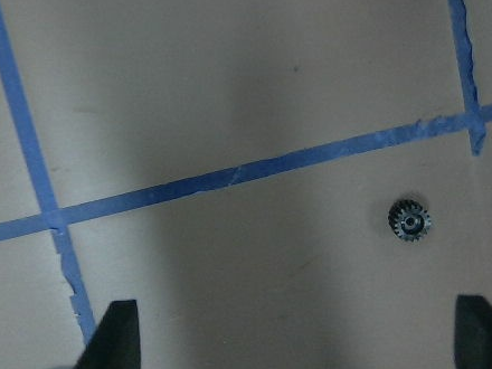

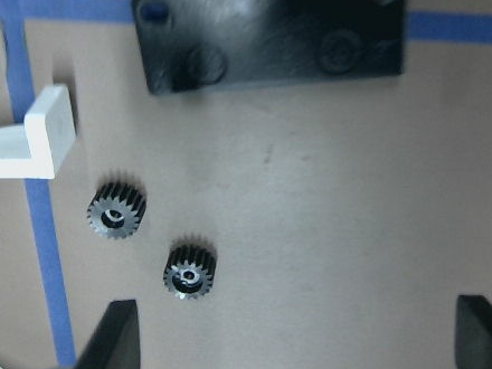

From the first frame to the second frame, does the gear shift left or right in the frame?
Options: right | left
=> left
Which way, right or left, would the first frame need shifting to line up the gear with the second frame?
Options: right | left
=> left
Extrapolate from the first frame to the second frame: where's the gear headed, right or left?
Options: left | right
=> left
